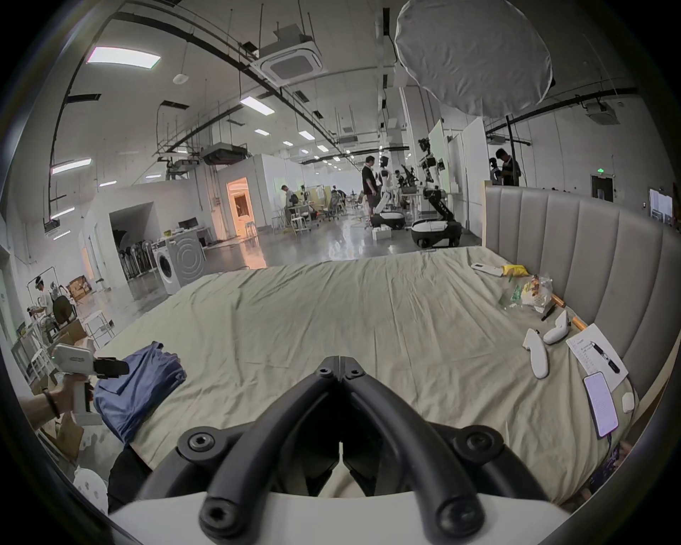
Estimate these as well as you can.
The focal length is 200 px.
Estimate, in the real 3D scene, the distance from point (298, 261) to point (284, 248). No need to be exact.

1.1 m.

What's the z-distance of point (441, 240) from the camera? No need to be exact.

2.5 m.

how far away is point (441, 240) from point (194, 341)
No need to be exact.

2.7 m.

